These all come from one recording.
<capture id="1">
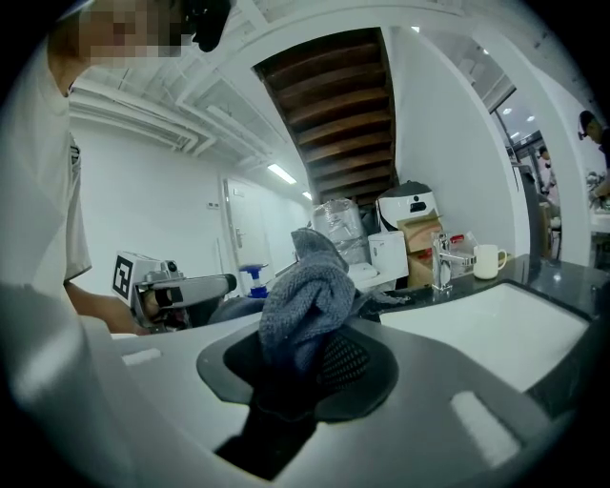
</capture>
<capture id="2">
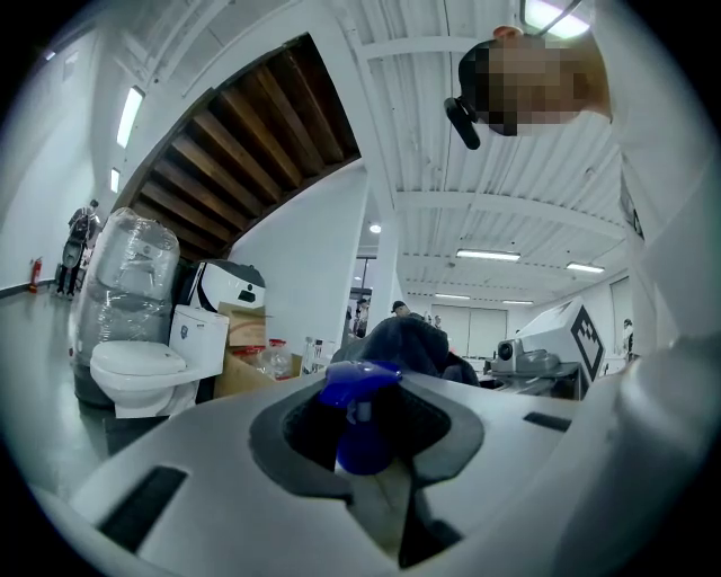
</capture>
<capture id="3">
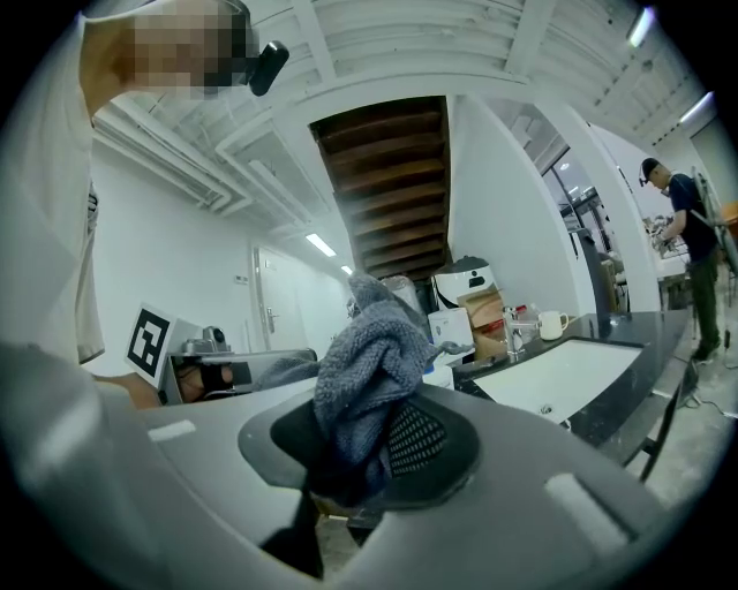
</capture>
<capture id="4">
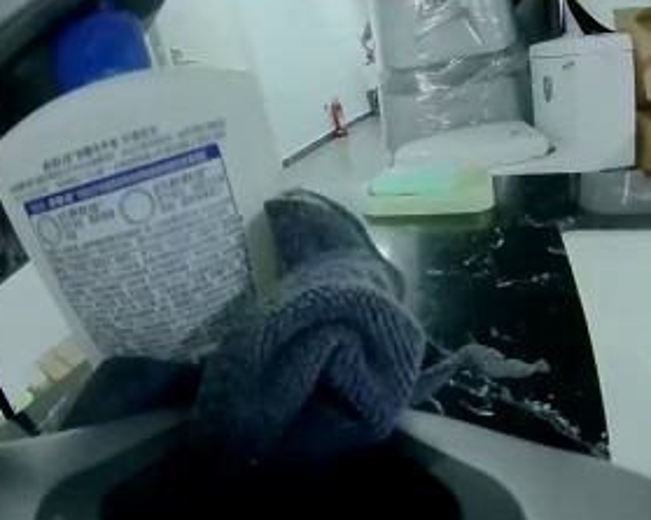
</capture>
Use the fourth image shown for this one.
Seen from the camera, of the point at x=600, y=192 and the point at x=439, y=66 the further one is the point at x=439, y=66.
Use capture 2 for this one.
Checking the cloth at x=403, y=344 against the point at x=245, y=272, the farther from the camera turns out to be the point at x=245, y=272.
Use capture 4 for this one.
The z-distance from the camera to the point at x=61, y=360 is 4.3ft.
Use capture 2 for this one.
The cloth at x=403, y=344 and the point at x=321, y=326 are 4.0ft apart.
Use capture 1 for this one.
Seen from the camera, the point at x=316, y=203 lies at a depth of 7.9ft.
